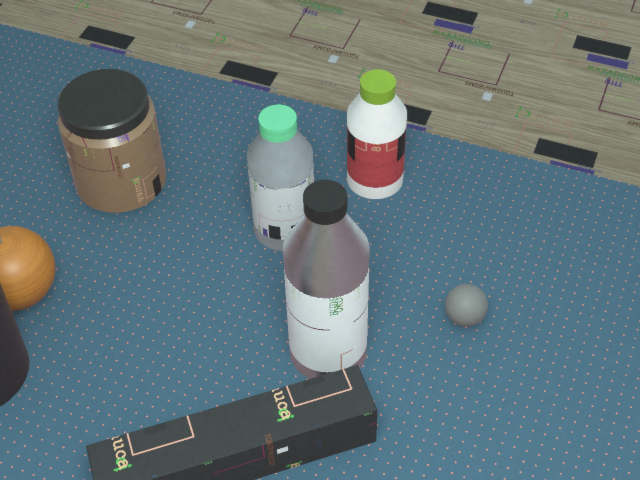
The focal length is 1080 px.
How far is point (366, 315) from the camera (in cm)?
82.2
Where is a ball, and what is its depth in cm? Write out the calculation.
Pixel: (466, 305)
Edges: (445, 305), (487, 305)
Apparent size = 487 - 445 = 42 px
True size ≈ 3.3 cm
Distance from the camera = focal length * true size / apparent size = 1080 * 3.3 / 42 = 84.9 cm
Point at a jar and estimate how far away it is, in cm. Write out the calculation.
Pixel: (111, 140)
Edges: (94, 70), (129, 210)
Apparent size = sqrt((129 - 94)^2 + (210 - 70)^2) = 144 px
True size ≈ 12.5 cm
Distance from the camera = focal length * true size / apparent size = 1080 * 12.5 / 144 = 93.8 cm
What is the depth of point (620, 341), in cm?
87.3
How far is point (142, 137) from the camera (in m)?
0.917
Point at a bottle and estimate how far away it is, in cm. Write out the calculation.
Pixel: (278, 175)
Edges: (249, 179), (313, 175)
Apparent size = sqrt((313 - 249)^2 + (179 - 175)^2) = 64 px
True size ≈ 5.2 cm
Distance from the camera = focal length * true size / apparent size = 1080 * 5.2 / 64 = 87.8 cm
